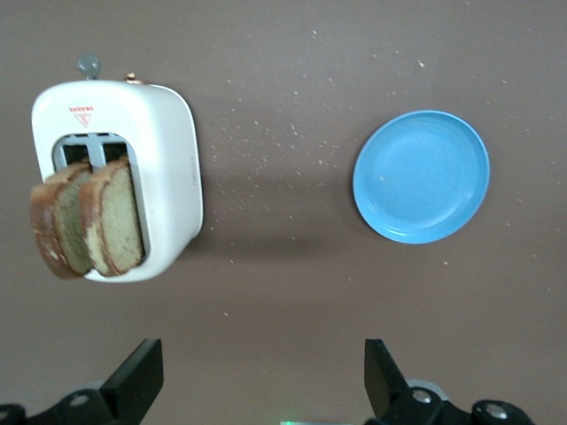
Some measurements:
Is the blue plate at pixel <422, 168> a place that the slice reaches by moving closer to the camera or farther from the camera?

Farther

If the camera stays put, does the slice need to go right or left to end up horizontally centred?

Right

Judging by the photo, is the slice more to the left or more to the right than the blue plate at pixel <422, 168>?

Left

